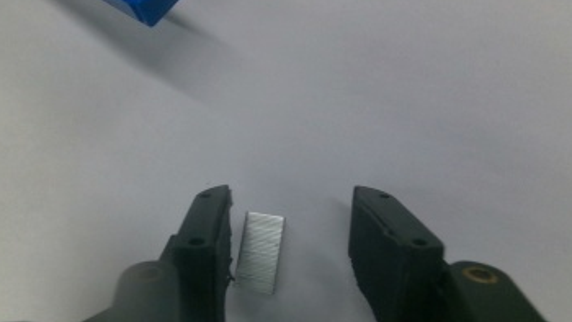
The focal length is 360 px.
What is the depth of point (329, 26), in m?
0.134
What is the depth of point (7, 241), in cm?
12.8
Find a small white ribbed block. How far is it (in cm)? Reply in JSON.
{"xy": [263, 231], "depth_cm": 11.4}
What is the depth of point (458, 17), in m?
0.129
